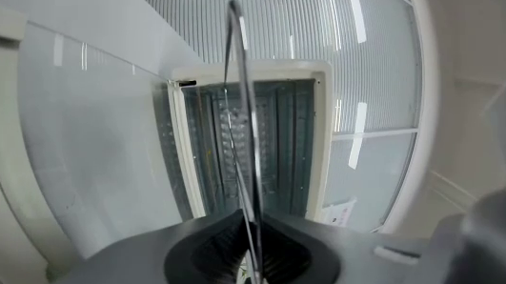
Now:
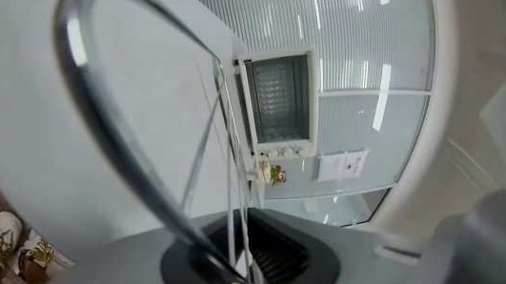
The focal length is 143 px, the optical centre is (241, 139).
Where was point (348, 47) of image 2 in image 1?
[339, 82]
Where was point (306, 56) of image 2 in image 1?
[313, 82]
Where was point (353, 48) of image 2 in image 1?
[344, 84]
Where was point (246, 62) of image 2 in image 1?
[186, 86]
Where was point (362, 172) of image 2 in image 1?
[348, 223]
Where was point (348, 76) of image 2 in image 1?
[337, 118]
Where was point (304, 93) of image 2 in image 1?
[299, 153]
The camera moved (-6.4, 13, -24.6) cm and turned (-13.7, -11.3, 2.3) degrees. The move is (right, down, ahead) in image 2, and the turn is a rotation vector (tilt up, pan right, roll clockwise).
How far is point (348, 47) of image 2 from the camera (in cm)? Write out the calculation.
In image 1: (339, 82)
Lens distortion: too large to triangulate
Depth ≈ 69.1 cm
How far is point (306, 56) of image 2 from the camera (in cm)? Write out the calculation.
In image 1: (313, 82)
Lens distortion: too large to triangulate
Depth ≈ 39.9 cm
